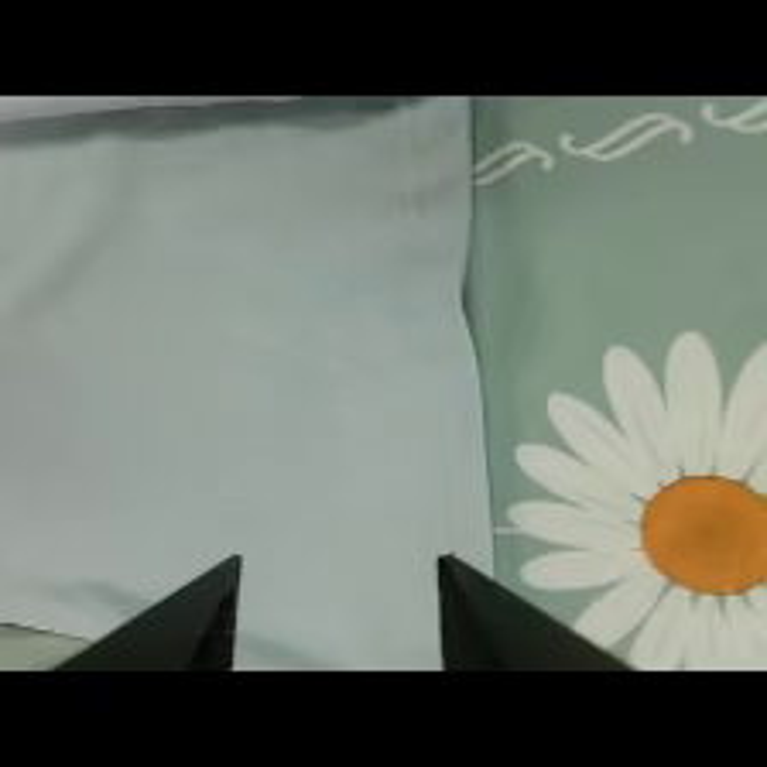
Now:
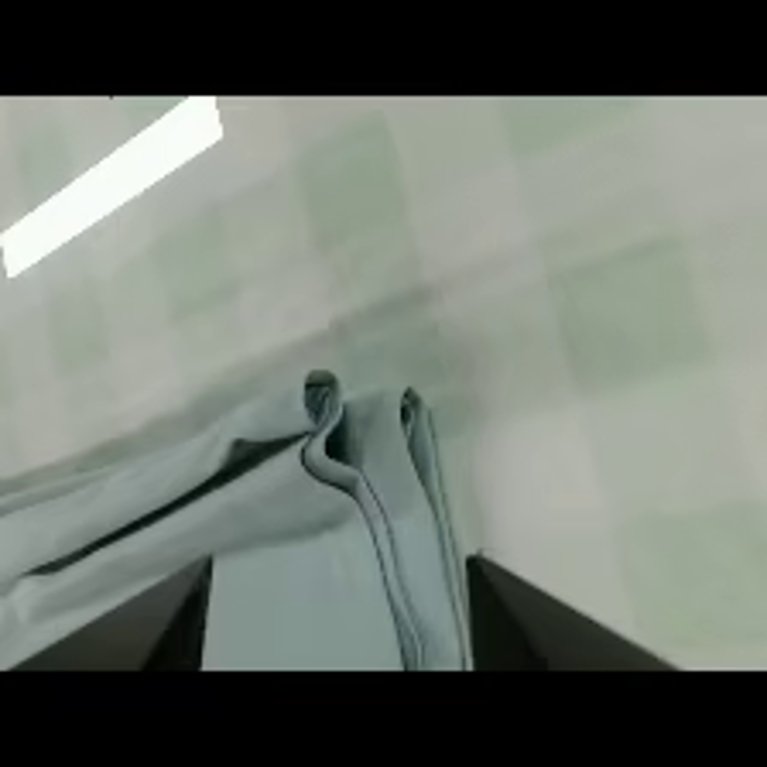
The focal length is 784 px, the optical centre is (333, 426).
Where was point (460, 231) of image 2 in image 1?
out of view
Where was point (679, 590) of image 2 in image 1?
out of view
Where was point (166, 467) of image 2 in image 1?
out of view
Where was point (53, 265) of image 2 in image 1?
out of view
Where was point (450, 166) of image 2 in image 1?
out of view
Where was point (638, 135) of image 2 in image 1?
out of view
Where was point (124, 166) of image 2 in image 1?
out of view
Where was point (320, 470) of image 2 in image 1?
out of view
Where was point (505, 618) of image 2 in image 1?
on the gripper
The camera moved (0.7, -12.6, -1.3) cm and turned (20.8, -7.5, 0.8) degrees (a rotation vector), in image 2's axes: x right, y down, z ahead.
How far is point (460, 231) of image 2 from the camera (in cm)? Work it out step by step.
Same point in image 1: out of view, so can't triangulate
Depth ~ 25.6 cm
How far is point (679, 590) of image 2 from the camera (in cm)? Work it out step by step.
Same point in image 1: out of view, so can't triangulate
Depth ~ 22.1 cm
